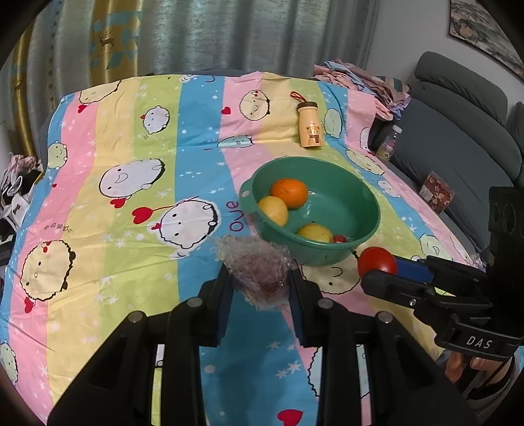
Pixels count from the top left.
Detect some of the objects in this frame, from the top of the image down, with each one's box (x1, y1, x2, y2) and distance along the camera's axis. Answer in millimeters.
clothes pile: [313, 59, 411, 121], 579 mm
orange bottle: [290, 91, 325, 148], 534 mm
clear plastic bottle: [376, 125, 402, 161], 677 mm
green plastic basin: [239, 157, 380, 266], 377 mm
orange fruit: [270, 178, 308, 209], 327 mm
yellow fruit: [258, 196, 288, 226], 301 mm
yellow fruit: [297, 223, 333, 243], 266 mm

